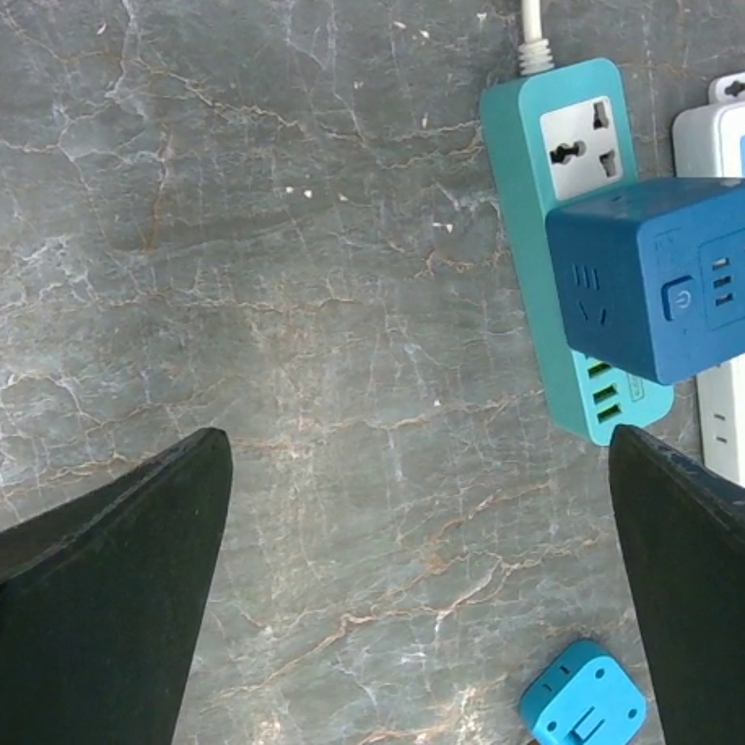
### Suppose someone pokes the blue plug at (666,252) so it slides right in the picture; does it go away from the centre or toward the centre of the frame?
away from the centre

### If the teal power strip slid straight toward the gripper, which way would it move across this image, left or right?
left

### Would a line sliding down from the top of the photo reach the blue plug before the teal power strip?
yes

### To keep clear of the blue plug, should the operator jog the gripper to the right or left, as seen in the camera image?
left

